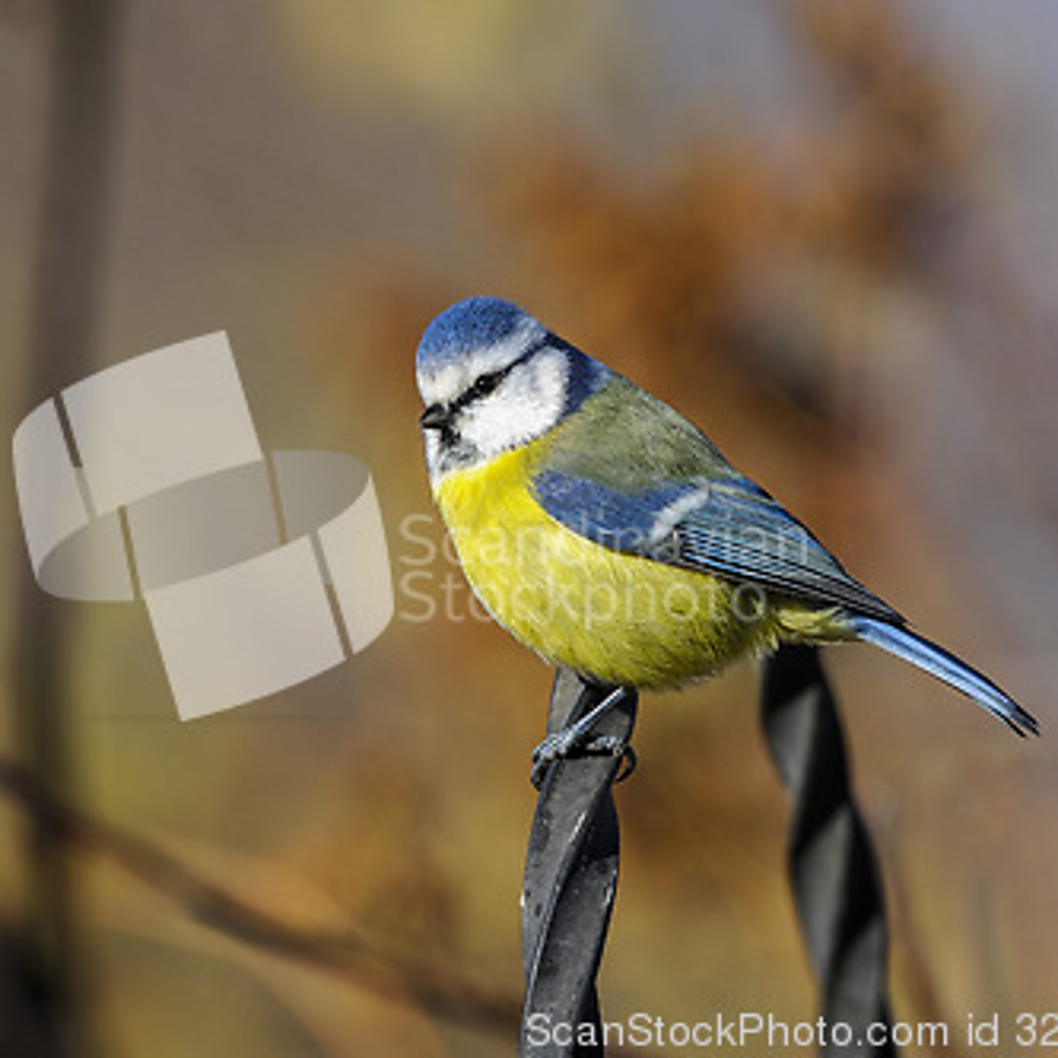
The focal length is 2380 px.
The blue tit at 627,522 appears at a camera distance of 40.1 centimeters.
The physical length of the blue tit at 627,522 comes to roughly 11.9 centimeters.
